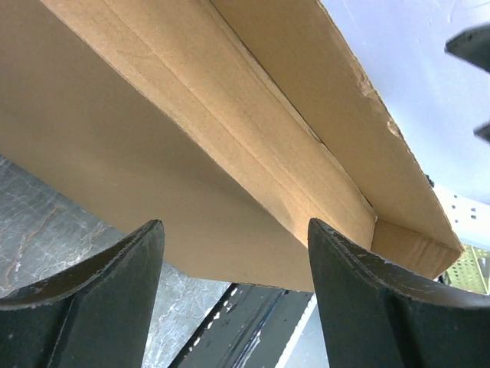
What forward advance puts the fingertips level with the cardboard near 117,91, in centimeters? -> Estimated 2.3 centimeters.
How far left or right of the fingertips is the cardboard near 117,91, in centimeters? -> Best guess: 4.2 centimeters left.
